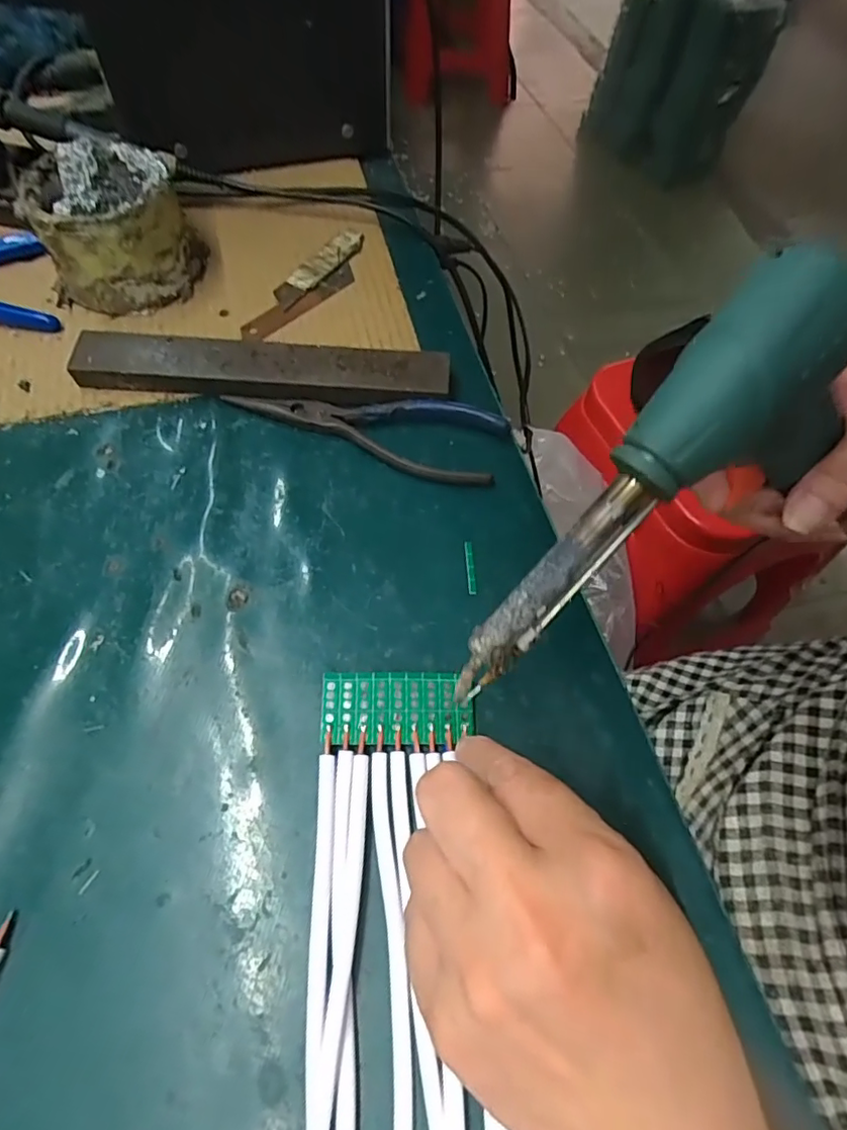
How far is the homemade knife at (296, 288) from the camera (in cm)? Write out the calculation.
Opposite edges: (242, 338), (364, 238)
Actual size across the view ≈ 10.1 cm
Size in the image = √((364 - 242)² + (338 - 238)²) = 158 px
Focal length ≈ 590 px
Distance from the camera = focal length × actual size / size in the image = 590 × 10.1 / 158 = 37.7 cm
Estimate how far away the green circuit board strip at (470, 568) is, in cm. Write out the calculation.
Opposite edges: (467, 541), (473, 595)
Actual size across the view ≈ 2.7 cm
Size in the image = √((473 - 467)² + (595 - 541)²) = 54 px
Distance from the camera = focal length × actual size / size in the image = 590 × 2.7 / 54 = 29.5 cm
